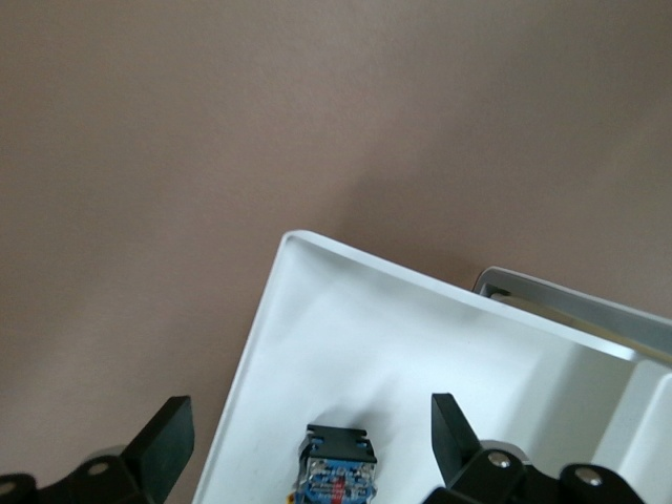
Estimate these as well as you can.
straight-line distance point (384,334) to point (510,309) (centimetres) = 7.3
measured distance point (243,412) to point (611,43) (centimetres) = 34.3
camera depth of point (611,43) (centimetres) = 28.6
point (30,387) ↔ point (8,147) distance (centimetres) = 15.9
depth to point (510,309) (centimetres) = 15.2
distance from camera to point (8,147) (centimetres) = 25.0
